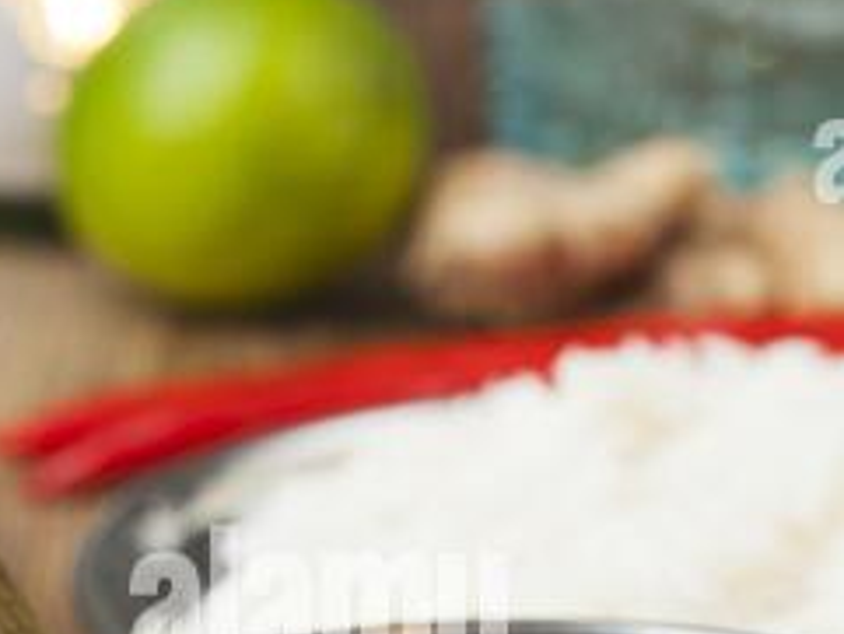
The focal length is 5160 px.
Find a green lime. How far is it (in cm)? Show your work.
Position in the image: (243, 138)
Opposite edges: (71, 225), (407, 54)
Size in the image = √((407 − 71)² + (225 − 54)²) = 377 px
True size ≈ 7.0 cm
Distance = focal length × true size / size in the image = 5160 × 7.0 / 377 = 95.8 cm
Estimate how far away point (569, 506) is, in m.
0.740
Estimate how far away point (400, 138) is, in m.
0.966
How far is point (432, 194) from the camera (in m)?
0.978
